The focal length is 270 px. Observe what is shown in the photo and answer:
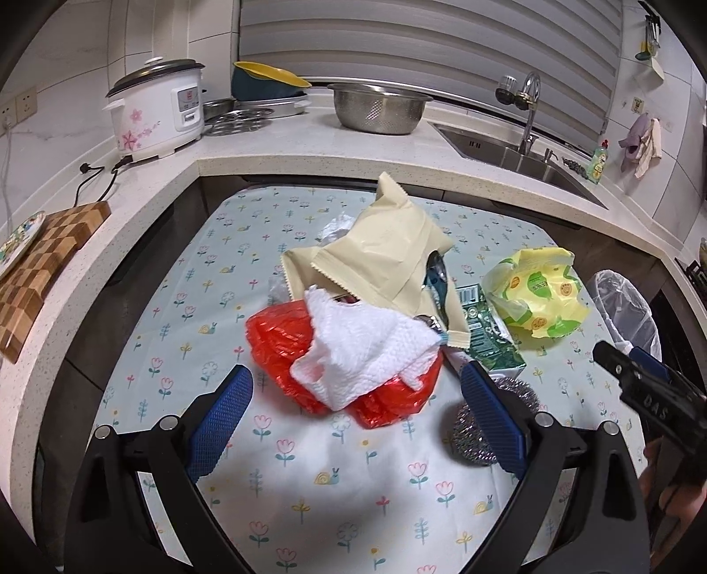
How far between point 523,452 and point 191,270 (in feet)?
1.265

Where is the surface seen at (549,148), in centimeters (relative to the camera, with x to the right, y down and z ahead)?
(84.8, -60.3, 84.7)

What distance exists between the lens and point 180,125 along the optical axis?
424mm

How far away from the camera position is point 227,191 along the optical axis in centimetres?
49.4

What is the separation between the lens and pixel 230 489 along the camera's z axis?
0.506 feet

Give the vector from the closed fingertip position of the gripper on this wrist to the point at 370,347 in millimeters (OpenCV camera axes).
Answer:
(10, 2, 32)

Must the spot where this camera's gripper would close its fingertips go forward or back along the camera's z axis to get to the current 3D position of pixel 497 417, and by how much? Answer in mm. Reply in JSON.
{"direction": "back", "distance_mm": 57}

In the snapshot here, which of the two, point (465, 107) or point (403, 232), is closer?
point (403, 232)

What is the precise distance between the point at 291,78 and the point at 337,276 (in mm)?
915

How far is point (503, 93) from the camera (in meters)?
0.553

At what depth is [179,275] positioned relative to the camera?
316 millimetres

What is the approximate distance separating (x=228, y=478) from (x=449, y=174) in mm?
542

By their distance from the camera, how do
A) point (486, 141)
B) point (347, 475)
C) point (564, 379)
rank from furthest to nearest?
point (486, 141), point (564, 379), point (347, 475)

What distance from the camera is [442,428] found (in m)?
0.206

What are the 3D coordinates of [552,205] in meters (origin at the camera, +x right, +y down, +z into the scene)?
(0.441, -0.181, 0.469)

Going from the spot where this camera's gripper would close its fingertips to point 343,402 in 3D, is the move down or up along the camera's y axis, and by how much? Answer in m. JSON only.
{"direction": "down", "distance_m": 0.038}

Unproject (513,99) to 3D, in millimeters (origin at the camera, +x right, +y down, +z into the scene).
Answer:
(456, -538, 542)

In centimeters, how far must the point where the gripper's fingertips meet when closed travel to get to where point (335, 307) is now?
4.9

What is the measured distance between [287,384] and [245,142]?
537 millimetres

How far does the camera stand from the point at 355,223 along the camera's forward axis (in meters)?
0.212

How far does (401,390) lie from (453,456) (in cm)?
8.4

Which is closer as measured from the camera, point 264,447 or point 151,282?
point 264,447

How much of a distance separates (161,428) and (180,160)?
0.559 meters

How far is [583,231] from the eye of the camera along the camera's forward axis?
51.7 cm

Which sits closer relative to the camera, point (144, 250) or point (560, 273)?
point (560, 273)

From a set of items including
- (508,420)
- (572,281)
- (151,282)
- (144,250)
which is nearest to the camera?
(508,420)

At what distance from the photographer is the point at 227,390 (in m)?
0.088
